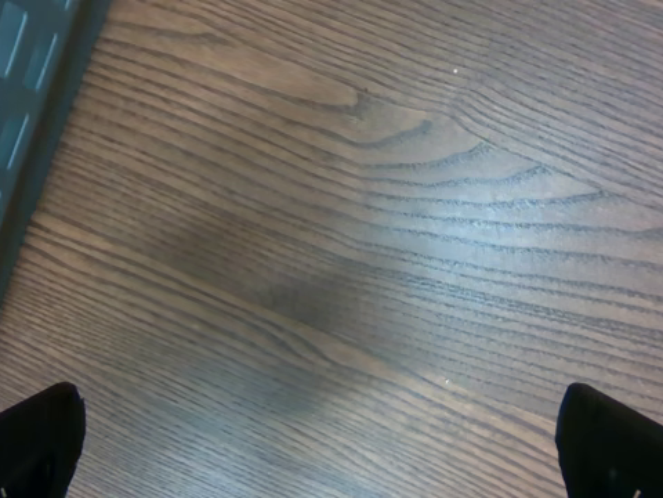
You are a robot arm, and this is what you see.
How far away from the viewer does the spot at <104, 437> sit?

Depth: 0.247m.

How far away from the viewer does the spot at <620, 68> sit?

Depth: 0.227m.

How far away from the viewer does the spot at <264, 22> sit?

Depth: 0.230m.

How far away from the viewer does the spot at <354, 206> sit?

Depth: 0.235m.

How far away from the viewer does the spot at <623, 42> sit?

Depth: 0.226m.

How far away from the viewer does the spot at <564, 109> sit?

Depth: 0.229m.

